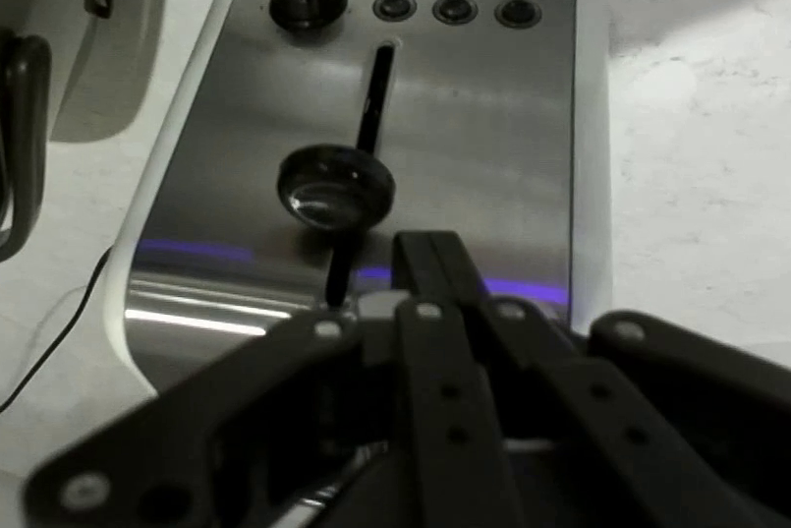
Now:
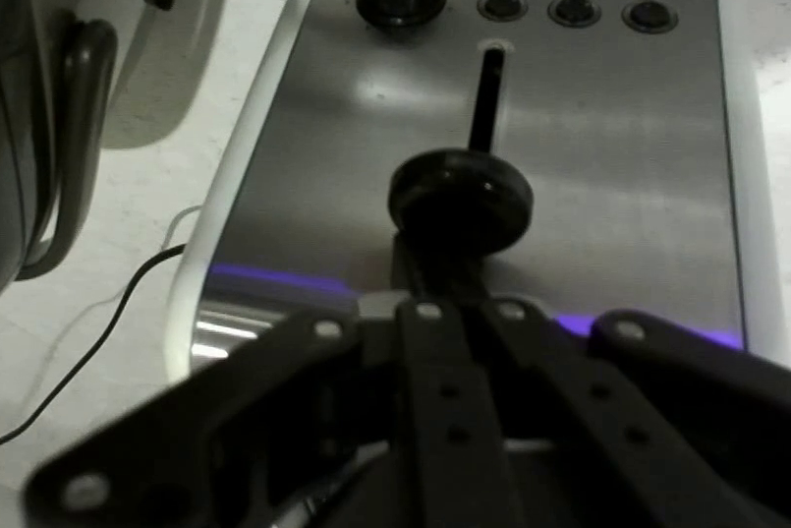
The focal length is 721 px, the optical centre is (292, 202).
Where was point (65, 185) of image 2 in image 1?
[16, 179]
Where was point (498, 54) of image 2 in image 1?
[389, 50]
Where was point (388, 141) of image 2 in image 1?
[292, 130]
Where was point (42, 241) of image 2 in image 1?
[2, 230]
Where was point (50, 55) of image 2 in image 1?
out of view
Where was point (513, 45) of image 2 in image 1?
[402, 42]
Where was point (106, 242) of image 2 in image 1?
[77, 230]
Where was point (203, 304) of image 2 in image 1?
[133, 275]
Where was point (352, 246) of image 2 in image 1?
[258, 221]
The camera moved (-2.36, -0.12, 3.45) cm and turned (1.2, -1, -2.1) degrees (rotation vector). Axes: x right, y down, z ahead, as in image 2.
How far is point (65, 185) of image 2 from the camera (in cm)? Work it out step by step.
Match in image 1: (16, 179)
Lens distortion: small
Without the rotation = (16, 179) rotated by (-1.2, 1, 2.1) degrees = (31, 184)
Disparity in x = 31 - 65 = -34 px
Pixels from centre = 31 - 292 = -261 px
Depth = (focal length × move right - pixels from centre × move ahead) / disparity = (721 × (-2.36) - (-261) × 3.45) / (-34) = (-1701.56 - (-900.45)) / (-34) = -801.11 / (-34) = 23.6 cm
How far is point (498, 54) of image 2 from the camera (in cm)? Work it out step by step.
Match in image 1: (389, 50)
Lens distortion: small
Without the rotation = (389, 50) rotated by (-1.2, 1, 2.1) degrees = (407, 69)
Disparity in x = 407 - 498 = -91 px
Pixels from centre = 407 - 292 = 115 px
Depth = (focal length × move right - pixels from centre × move ahead) / disparity = (721 × (-2.36) - 115 × 3.45) / (-91) = (-1701.56 - 396.75) / (-91) = -2098.31 / (-91) = 23.1 cm
